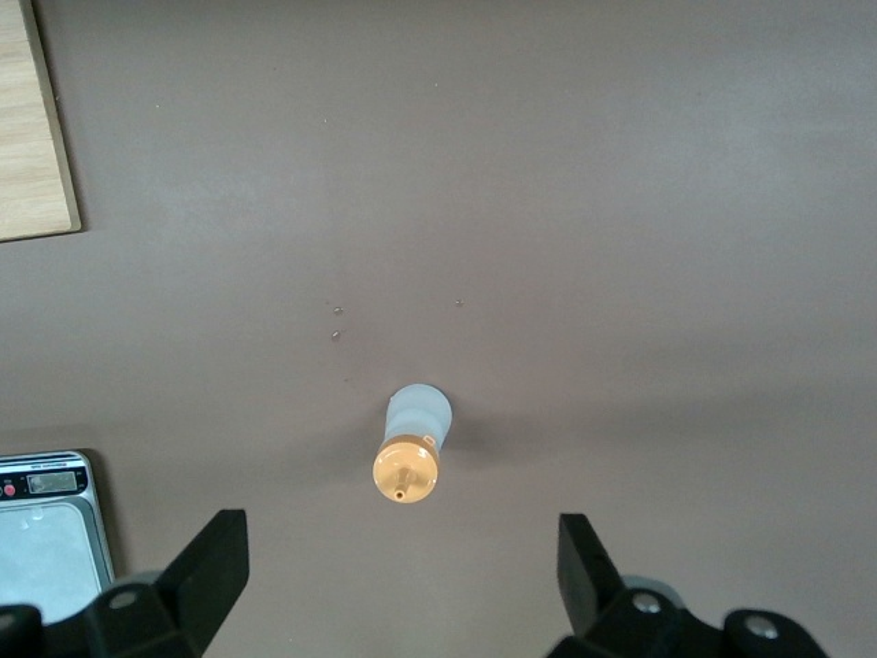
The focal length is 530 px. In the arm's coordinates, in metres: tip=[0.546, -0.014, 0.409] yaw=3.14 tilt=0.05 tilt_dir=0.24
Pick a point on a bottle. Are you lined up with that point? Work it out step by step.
Bottle: pixel (410, 459)
Going straight down, the gripper lands at: (444, 338)
Gap right in the picture ≈ -0.024 m
Gap up in the picture ≈ -0.075 m
Picture right, in the arm's axes = (cos(yaw), sin(yaw)) = (cos(3.14), sin(3.14)) = (-1.000, 0.002)
Picture up, in the arm's axes = (-sin(yaw), cos(yaw)) = (-0.002, -1.000)
Move = gap right × picture right + gap up × picture up = -0.024 × (-1.000, 0.002) + (-0.075) × (-0.002, -1.000) = (0.024, 0.075) m
New position = tip + move = (0.546, -0.014) + (0.024, 0.075) = (0.570, 0.061) m
Length of the move = √(0.024² + 0.075²) = 0.079 m
Lined up (within 0.02 m)? 0.079 ≥ 0.02, so no
